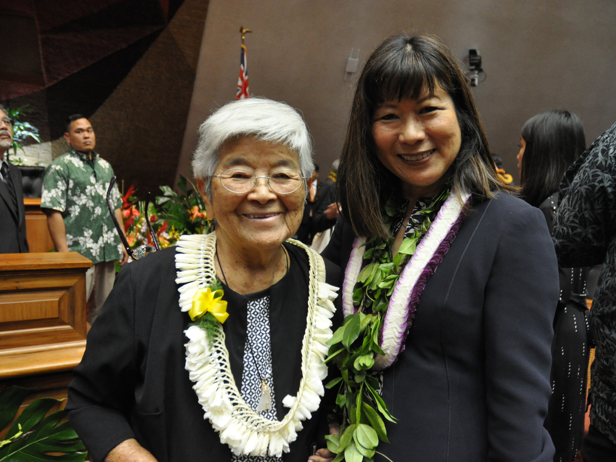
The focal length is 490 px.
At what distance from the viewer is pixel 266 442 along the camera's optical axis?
3.83 ft

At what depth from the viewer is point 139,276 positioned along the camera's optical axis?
4.02 feet

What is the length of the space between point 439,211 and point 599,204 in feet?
1.69

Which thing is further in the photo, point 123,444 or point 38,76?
point 38,76

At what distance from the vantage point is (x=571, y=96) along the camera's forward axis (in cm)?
881

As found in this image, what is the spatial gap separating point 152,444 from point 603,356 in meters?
1.19

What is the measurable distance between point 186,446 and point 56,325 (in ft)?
4.03

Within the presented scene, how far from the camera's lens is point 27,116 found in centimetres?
756

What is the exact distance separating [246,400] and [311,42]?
760cm

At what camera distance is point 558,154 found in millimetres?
2278

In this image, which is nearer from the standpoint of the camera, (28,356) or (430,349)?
(430,349)

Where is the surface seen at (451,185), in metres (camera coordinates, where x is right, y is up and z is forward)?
(0.36, 0.11, 1.21)

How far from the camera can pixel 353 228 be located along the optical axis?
4.50ft

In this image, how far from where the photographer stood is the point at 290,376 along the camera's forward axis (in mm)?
1261

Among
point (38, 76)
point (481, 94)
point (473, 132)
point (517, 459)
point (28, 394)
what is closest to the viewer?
point (517, 459)

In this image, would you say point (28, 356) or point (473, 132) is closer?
point (473, 132)

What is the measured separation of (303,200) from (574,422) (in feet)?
5.68

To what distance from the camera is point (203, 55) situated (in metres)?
7.78

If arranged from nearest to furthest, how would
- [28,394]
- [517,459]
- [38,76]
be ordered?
[517,459]
[28,394]
[38,76]

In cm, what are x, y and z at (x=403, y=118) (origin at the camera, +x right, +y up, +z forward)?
(23, 28, 119)

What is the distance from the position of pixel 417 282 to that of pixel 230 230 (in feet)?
1.61

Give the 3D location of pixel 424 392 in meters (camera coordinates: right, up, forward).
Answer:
(0.26, -0.36, 1.08)

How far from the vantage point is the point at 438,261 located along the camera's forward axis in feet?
3.66
